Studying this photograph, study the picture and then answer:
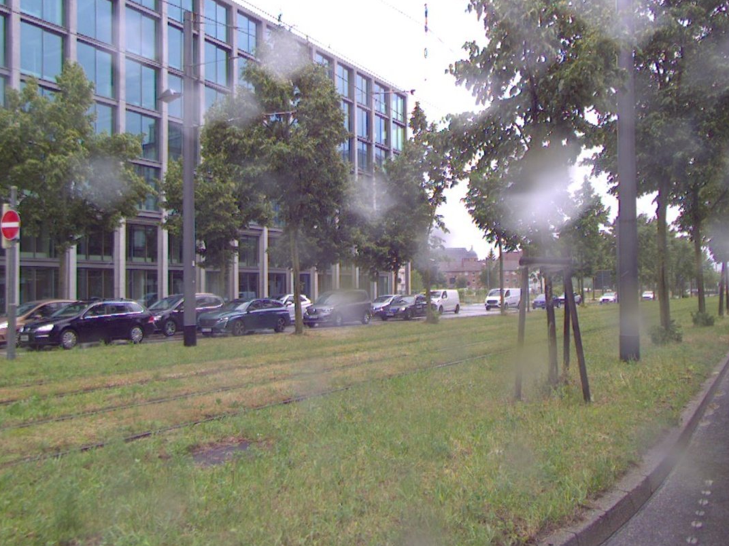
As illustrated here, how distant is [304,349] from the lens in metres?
14.9

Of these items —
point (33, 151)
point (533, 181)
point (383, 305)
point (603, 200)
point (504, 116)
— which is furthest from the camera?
point (603, 200)

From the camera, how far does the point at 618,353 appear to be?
11986mm

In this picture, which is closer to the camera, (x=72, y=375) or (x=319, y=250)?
(x=72, y=375)

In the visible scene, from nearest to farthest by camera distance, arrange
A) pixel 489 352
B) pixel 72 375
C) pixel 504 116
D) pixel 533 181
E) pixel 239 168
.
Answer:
pixel 504 116 → pixel 533 181 → pixel 72 375 → pixel 489 352 → pixel 239 168

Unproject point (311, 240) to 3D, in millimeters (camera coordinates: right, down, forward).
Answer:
(-3487, -2019, 43853)

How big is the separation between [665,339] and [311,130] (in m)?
11.8

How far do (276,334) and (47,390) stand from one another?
36.6 ft

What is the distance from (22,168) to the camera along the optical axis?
2624 cm

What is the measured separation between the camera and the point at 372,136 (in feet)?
241

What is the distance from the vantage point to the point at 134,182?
28.6 meters

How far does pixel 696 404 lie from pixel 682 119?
9.78 metres

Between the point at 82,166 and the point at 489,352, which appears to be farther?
the point at 82,166

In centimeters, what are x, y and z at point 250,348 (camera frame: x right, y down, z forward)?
(-271, 174, 1583)

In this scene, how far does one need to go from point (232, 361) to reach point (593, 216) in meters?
47.7

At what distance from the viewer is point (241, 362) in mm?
12939

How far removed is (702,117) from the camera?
15.8 meters

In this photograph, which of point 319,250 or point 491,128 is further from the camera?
point 319,250

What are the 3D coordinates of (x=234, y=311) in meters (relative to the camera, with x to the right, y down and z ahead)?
(-5.07, 1.43, 25.89)

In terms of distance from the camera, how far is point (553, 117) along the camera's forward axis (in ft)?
27.9

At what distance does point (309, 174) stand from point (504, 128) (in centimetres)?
1402

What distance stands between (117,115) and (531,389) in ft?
138

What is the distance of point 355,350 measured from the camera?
14.7 m
